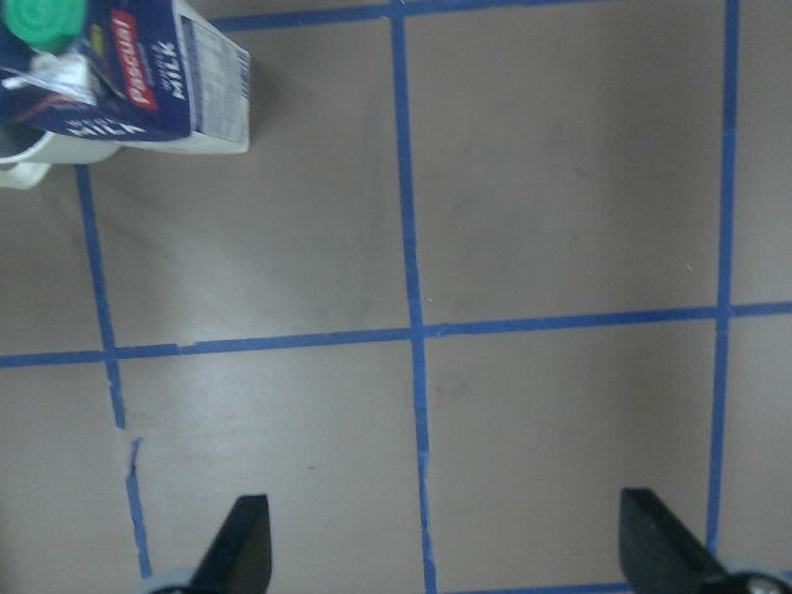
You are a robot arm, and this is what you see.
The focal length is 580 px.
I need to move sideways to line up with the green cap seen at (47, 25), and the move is 6.0 inches to the left.
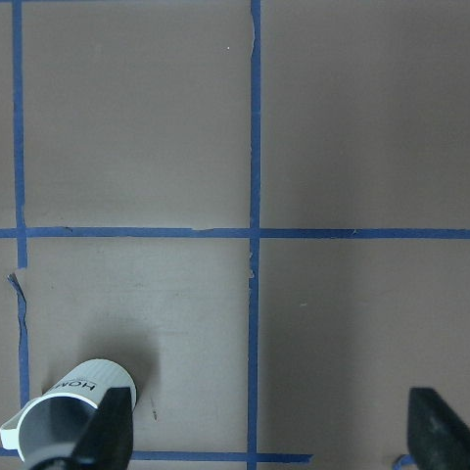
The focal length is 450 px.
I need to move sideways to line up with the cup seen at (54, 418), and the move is 7.2 inches to the left.
